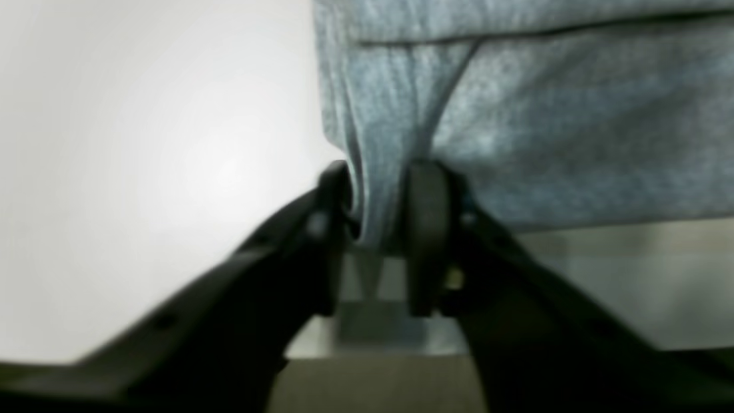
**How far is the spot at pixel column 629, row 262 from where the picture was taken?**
approximately 12.0 centimeters

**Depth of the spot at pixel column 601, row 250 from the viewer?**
approximately 12.0 centimeters

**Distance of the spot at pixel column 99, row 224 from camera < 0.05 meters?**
no

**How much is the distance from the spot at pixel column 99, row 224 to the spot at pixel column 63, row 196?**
approximately 1.5 centimeters

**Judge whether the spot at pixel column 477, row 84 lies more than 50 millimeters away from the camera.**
yes

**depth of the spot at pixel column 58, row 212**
approximately 13.1 centimeters

